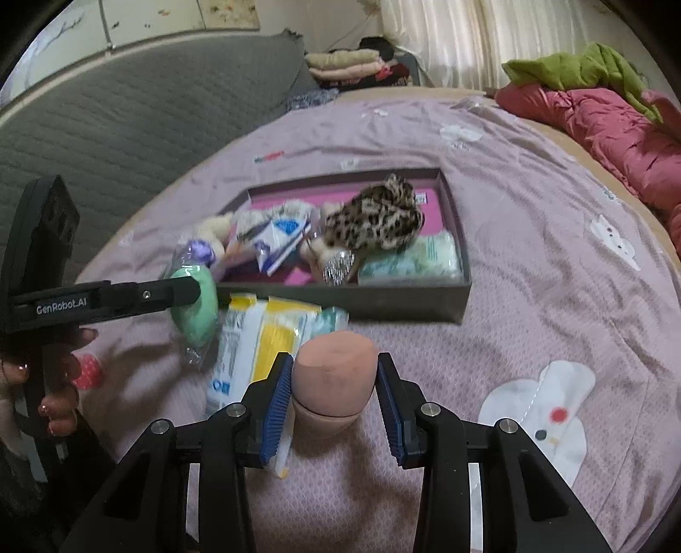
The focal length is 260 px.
distance from camera to the spot at column 270, row 293	18 cm
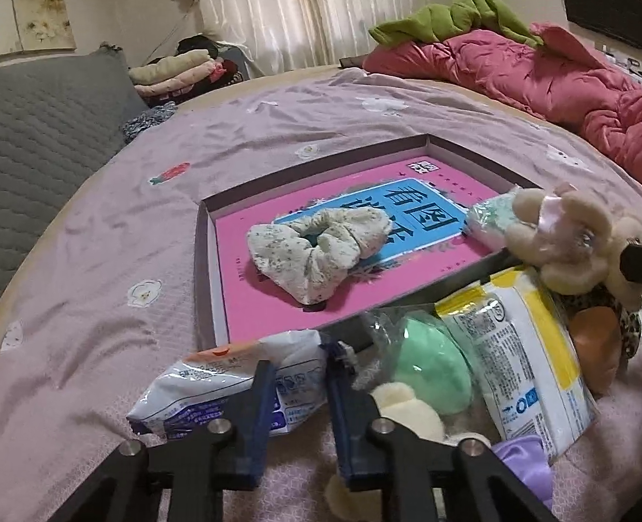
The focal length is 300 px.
distance from camera to the spot at column 351, row 341	15 cm
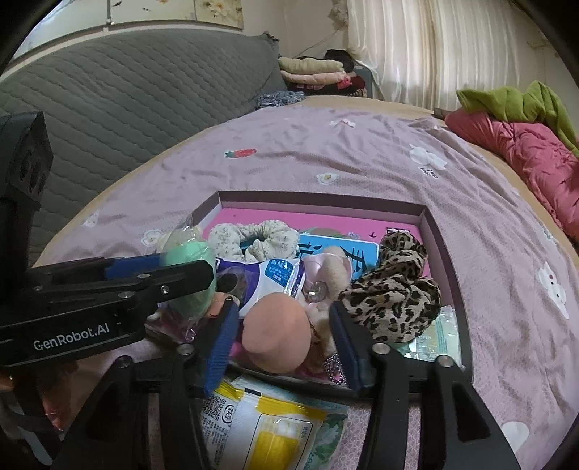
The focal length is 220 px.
distance from camera to the spot at column 358, row 194	31 cm
